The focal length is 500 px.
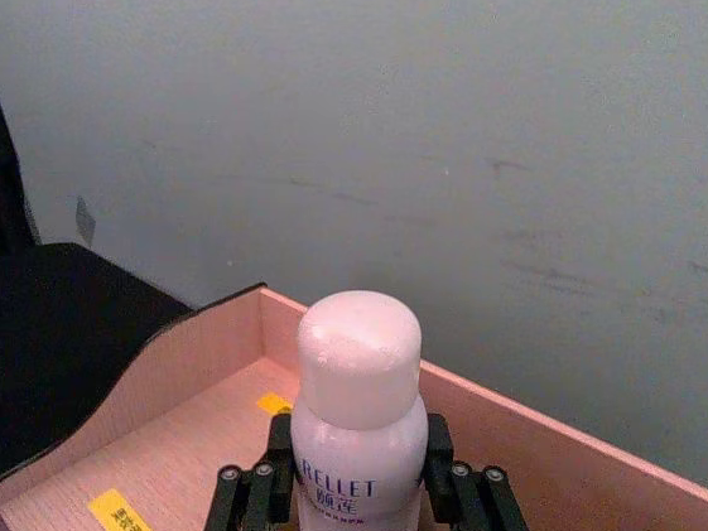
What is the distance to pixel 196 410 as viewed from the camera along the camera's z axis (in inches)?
11.66

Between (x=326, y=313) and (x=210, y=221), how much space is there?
402 millimetres

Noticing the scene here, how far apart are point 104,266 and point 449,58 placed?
566 millimetres

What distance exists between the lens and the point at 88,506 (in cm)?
23.2

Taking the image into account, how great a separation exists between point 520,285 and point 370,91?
6.25 inches

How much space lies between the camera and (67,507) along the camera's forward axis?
23.1cm

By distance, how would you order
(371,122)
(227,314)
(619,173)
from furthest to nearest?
1. (371,122)
2. (227,314)
3. (619,173)

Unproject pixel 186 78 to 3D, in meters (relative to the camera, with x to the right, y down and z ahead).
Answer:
(-0.153, -0.171, 0.450)

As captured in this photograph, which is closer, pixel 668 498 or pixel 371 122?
pixel 668 498

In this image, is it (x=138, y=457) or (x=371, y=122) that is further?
(x=371, y=122)

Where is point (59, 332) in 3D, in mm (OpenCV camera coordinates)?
(-318, 72, 520)

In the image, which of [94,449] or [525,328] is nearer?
[94,449]

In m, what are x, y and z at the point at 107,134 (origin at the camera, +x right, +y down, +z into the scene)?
(-0.292, -0.156, 0.579)

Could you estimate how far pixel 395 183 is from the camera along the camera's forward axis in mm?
343

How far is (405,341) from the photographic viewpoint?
0.415 ft

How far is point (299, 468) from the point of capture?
144 millimetres

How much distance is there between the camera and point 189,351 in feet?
0.97

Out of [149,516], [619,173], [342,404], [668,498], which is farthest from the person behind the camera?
[619,173]

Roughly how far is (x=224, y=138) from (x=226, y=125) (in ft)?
0.04

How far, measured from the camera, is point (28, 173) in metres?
0.79

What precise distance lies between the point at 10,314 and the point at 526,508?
1.884ft

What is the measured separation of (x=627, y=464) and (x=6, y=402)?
0.47 m

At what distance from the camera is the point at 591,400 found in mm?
305
